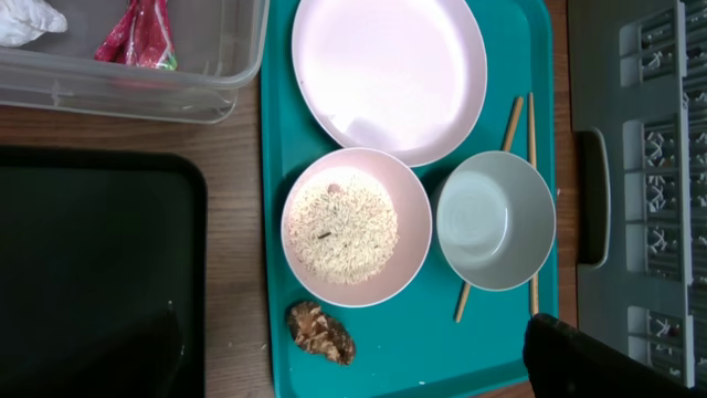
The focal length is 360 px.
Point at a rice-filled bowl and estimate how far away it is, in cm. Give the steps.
Pixel: (357, 213)
Endpoints: (356, 148), (356, 306)
Size in pixels = 306 - 148 = 158 px
Physical size: about 12.0 cm
Distance = focal length * physical size / size in pixels = 360 * 12.0 / 158 = 27.3 cm
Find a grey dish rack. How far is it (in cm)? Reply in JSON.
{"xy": [636, 38], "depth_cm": 35.0}
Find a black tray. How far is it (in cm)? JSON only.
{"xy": [104, 209], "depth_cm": 25.1}
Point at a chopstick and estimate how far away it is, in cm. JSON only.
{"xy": [519, 98], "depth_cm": 37.8}
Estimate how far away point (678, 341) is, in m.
0.331
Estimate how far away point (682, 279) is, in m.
0.326
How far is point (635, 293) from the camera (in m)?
0.361
